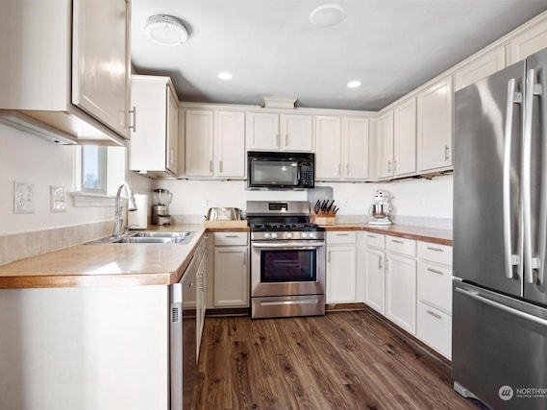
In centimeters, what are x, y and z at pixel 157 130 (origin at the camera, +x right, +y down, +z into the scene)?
(-98, -63, 239)

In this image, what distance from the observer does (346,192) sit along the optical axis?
3.72 meters

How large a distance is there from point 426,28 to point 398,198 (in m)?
1.95

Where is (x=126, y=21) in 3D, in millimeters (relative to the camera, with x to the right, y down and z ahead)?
(-689, -858, 1319)

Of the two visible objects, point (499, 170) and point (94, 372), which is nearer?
point (94, 372)

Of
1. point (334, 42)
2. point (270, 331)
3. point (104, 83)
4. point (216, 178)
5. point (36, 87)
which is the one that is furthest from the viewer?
point (216, 178)

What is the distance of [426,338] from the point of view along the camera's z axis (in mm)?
2189

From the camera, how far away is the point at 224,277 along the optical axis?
2.89 metres

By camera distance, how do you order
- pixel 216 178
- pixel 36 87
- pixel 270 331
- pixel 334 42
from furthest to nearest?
pixel 216 178, pixel 270 331, pixel 334 42, pixel 36 87

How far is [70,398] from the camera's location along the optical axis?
90 centimetres

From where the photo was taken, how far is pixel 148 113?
2.39 m

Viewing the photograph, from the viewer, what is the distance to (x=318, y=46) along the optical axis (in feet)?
7.07

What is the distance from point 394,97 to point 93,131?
3.05 meters

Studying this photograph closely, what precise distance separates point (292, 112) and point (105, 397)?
9.81 ft

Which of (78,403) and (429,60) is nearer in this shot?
(78,403)

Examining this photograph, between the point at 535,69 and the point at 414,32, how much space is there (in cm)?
92

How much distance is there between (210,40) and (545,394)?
105 inches

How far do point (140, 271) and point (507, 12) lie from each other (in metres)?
2.45

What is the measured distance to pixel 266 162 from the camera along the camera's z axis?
318 centimetres

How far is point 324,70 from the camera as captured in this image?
253 cm

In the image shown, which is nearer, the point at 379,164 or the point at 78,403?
the point at 78,403

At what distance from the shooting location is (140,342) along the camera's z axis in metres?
0.93

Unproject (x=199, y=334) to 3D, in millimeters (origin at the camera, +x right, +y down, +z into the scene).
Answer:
(-548, 957, 2103)
